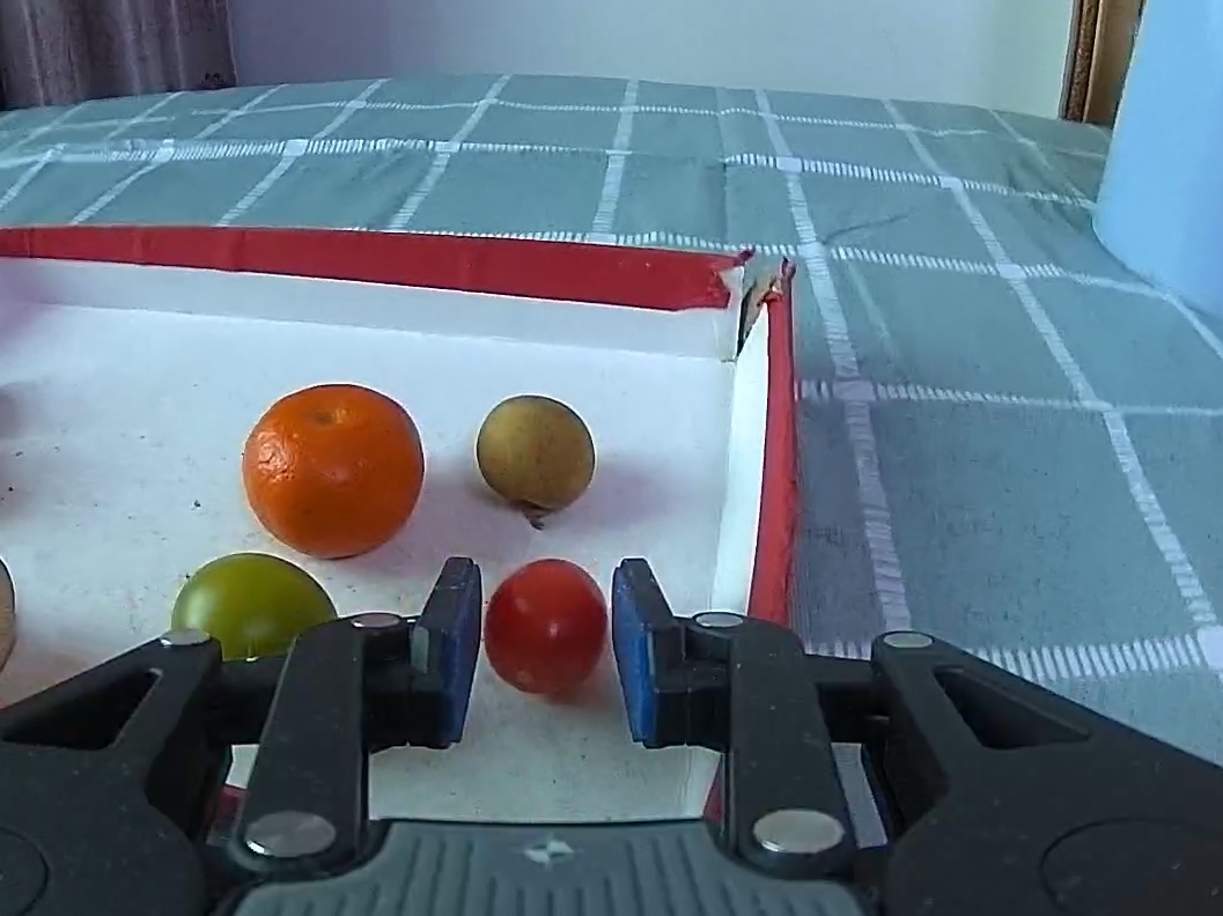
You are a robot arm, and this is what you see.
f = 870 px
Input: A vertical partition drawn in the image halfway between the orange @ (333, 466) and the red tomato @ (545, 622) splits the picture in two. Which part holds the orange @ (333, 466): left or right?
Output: left
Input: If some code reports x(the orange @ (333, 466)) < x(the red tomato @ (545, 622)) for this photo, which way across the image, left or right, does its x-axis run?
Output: right
